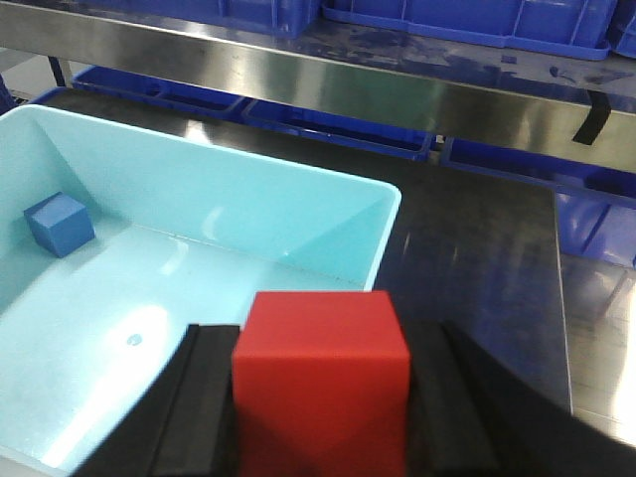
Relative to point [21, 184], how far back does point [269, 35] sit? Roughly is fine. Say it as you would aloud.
One hundred sixty-three millimetres

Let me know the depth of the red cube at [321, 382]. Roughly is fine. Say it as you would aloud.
Ninety-one millimetres

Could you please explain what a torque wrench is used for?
A torque wrench is used to tighten a bolt or nut to a specific torque.

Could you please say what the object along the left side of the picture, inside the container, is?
It is a small blue cube.

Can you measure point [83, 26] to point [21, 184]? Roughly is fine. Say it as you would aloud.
Two hundred forty-six millimetres

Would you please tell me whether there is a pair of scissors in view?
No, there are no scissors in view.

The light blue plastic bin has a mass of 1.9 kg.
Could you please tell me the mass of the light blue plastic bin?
1.9 kg

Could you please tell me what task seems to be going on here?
Moving blocks into or out of a bin

